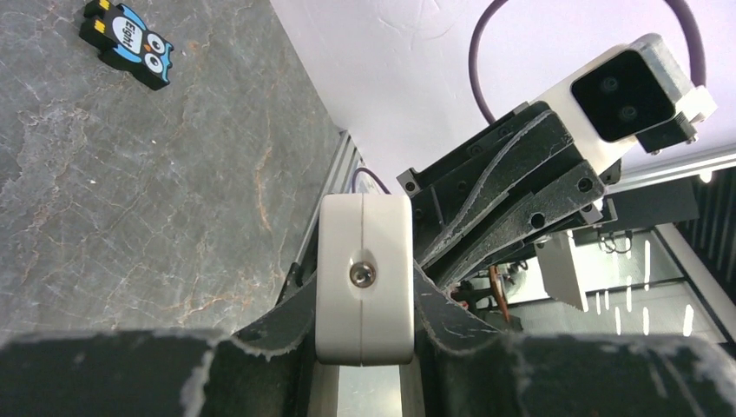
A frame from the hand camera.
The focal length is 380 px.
how far apart the surface at (448, 251) and the surface at (615, 60)
A rough figure will do.
Answer: 13 cm
Is the surface at (548, 58) nearer to the camera than the surface at (338, 214), or the other way round?
Answer: the surface at (338, 214)
What's the camera depth reading for the black-and-blue owl gadget? A rough figure will do.
Answer: 31 cm
